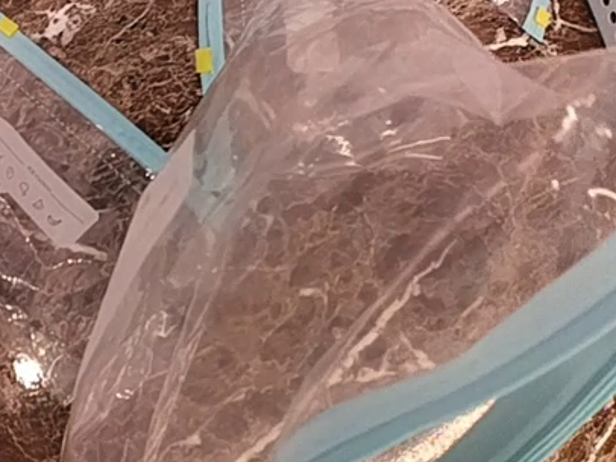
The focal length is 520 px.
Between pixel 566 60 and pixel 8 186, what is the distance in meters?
0.355

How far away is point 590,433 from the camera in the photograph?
0.279m

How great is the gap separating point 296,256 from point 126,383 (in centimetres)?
10.2

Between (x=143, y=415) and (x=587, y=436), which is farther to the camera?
(x=587, y=436)

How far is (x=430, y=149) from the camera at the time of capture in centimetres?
26.7

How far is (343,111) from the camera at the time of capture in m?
0.266

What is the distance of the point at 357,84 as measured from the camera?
268 millimetres

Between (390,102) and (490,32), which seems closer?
(390,102)

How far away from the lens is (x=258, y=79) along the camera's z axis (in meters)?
0.267

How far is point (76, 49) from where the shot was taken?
0.262m

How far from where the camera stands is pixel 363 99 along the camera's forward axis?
267 millimetres

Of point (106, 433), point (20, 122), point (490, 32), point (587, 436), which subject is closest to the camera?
point (106, 433)

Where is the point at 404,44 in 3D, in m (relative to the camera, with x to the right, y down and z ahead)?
(0.055, -0.103, 0.276)

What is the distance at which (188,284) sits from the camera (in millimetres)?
243

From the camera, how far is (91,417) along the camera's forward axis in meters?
0.223

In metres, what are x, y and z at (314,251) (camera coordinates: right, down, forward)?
(0.003, 0.010, 0.255)

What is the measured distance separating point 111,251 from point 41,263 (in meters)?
0.038

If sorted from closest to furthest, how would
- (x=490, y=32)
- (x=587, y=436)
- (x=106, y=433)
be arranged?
(x=106, y=433) → (x=587, y=436) → (x=490, y=32)

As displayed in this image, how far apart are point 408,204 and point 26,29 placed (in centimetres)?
23.9

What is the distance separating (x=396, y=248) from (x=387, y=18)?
13.1cm

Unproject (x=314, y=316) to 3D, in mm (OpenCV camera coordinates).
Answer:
(4, 41, 247)

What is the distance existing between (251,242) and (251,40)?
112 mm
